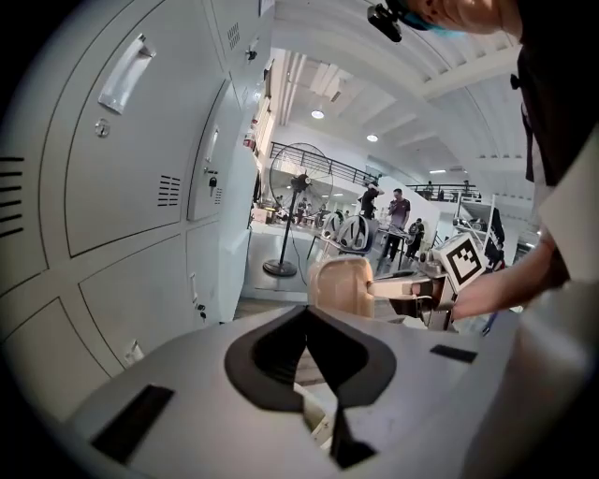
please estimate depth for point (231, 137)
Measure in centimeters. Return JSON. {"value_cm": 45.8}
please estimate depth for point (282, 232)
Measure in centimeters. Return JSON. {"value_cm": 382.3}
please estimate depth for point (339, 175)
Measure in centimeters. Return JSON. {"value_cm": 630.8}
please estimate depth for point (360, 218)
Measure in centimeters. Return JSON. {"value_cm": 160.3}
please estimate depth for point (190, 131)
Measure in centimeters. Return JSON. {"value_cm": 21.8}
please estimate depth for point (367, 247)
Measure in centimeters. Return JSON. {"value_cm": 165.8}
